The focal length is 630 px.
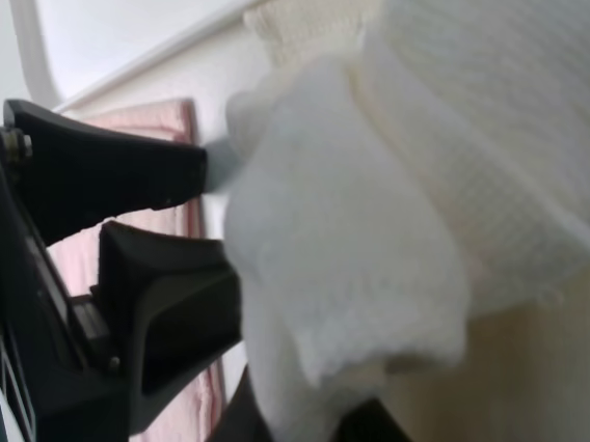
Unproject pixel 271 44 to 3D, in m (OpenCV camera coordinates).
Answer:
(-0.007, -0.054, 0.194)

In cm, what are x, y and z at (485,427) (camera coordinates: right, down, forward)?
(4.9, 5.3, 16.4)

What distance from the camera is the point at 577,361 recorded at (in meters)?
0.140

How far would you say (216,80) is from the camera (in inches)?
8.77

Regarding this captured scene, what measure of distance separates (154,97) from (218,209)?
0.058 m

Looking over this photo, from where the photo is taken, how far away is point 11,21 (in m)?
0.370

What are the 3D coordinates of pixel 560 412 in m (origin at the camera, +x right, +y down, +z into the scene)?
(0.060, 0.044, 0.147)

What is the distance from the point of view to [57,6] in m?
0.313

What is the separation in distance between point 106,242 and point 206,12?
93 mm

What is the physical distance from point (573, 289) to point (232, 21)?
13.3 centimetres

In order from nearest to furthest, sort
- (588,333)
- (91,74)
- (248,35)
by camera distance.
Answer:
(588,333)
(248,35)
(91,74)

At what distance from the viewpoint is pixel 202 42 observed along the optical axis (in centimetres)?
22.4

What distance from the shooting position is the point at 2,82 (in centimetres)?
41.3

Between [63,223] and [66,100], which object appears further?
[66,100]

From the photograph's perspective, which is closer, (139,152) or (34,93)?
(139,152)

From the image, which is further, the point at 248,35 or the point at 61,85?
the point at 61,85

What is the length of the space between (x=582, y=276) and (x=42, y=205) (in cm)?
16.0

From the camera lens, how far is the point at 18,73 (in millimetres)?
384

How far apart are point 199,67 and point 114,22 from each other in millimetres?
67

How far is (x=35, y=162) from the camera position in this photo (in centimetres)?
20.0

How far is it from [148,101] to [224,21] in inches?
2.71

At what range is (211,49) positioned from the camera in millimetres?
221

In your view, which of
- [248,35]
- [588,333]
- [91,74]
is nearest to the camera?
[588,333]
